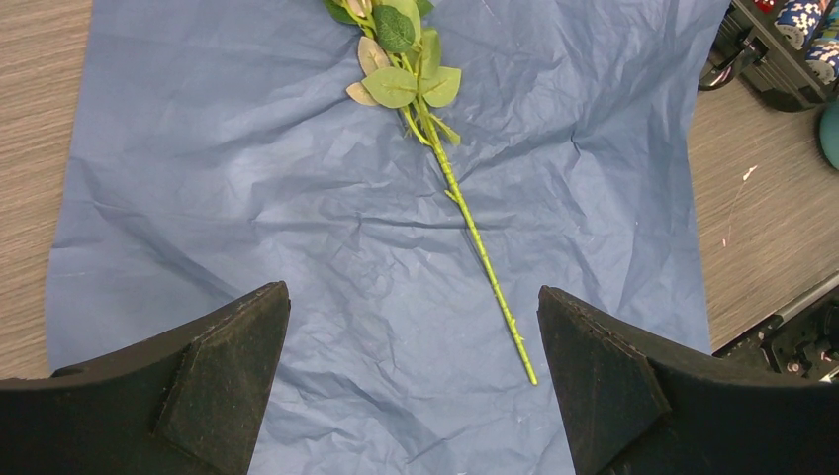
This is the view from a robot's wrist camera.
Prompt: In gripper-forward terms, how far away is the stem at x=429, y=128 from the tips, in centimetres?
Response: around 21.2cm

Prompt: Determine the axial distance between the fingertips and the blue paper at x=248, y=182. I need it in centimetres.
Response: around 15.8cm

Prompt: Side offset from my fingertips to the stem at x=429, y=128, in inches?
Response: right: 0.5in

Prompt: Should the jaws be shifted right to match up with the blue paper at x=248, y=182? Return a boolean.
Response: false

